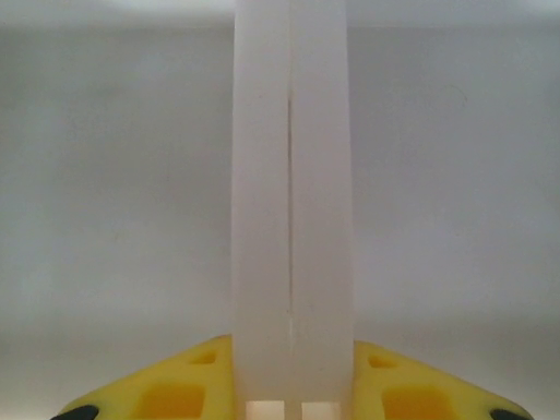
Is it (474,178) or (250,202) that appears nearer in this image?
(250,202)

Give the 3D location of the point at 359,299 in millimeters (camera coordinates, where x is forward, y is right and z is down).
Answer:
(148, 28, 31)

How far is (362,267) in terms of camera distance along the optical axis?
0.150 m

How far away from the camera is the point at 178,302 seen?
0.149 meters

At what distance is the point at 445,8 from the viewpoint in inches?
5.76

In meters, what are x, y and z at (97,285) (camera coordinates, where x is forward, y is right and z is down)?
(0.151, -0.064, 0.026)

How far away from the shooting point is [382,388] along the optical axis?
70 millimetres

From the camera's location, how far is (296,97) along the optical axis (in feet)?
0.261

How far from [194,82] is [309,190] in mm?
99

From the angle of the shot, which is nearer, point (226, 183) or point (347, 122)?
point (347, 122)

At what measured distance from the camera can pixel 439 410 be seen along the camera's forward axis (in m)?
0.065

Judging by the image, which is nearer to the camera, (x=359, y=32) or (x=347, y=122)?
(x=347, y=122)

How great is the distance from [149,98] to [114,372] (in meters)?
0.097

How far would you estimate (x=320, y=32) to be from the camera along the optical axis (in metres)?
0.081

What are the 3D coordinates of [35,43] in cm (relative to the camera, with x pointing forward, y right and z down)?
(16.1, -9.2, -6.3)

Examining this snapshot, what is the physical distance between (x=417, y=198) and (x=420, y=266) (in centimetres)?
2.4

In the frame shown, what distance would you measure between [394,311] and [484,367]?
36 millimetres

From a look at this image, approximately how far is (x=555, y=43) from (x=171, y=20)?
144 mm

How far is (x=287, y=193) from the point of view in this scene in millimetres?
77

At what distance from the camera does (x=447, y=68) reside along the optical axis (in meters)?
0.157
